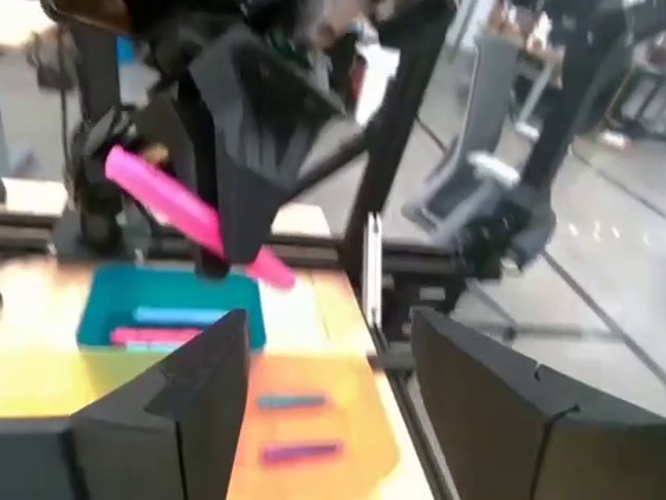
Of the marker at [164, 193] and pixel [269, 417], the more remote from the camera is pixel [269, 417].
